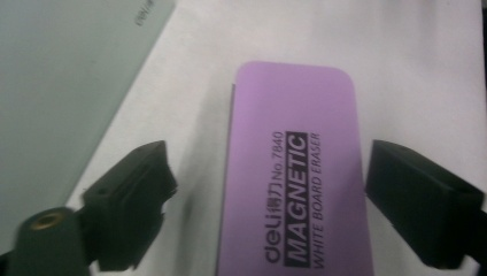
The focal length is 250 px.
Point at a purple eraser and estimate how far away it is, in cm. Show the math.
Position in the image: (294, 231)
Edges: (227, 169), (361, 169)
Span in the image = 361 − 227 = 134 px
Real span ≈ 4.9 cm
Depth = focal length × real span / span in the image = 250 × 4.9 / 134 = 9.1 cm
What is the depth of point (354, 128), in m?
0.098
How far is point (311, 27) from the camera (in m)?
0.151
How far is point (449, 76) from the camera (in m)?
0.144
